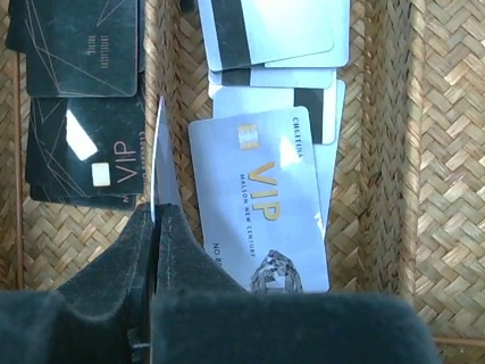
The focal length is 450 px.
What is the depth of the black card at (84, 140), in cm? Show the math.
Actual span ≈ 4.7 cm
Opposite edges: (83, 97), (87, 196)
Apparent span = √((87 - 83)² + (196 - 97)²) = 99 px
Distance = focal length · actual span / apparent span = 450 · 4.7 / 99 = 21.4 cm
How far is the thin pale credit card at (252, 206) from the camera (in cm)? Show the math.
Actual span ≈ 5.3 cm
Opposite edges: (200, 213), (318, 198)
Apparent span = √((318 - 200)² + (213 - 198)²) = 119 px
Distance = focal length · actual span / apparent span = 450 · 5.3 / 119 = 20.0 cm
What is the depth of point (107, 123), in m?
0.21
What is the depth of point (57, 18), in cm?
20.5
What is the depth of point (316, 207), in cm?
19.8
